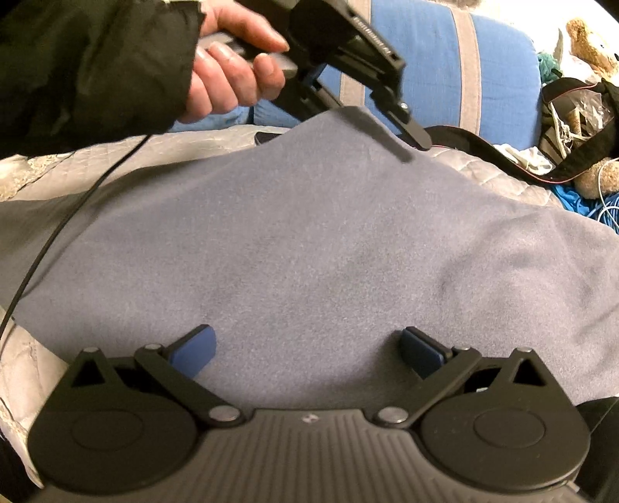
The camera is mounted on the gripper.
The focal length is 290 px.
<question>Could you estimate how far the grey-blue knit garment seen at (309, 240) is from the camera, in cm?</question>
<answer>16.1 centimetres</answer>
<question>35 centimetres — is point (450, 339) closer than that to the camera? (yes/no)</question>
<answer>yes</answer>
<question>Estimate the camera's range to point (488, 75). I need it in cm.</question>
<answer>37.5 centimetres</answer>
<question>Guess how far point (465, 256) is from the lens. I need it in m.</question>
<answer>0.182 metres</answer>
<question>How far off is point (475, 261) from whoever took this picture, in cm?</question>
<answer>18.0 centimetres</answer>
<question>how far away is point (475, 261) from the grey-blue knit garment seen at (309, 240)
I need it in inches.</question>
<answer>4.7 inches</answer>
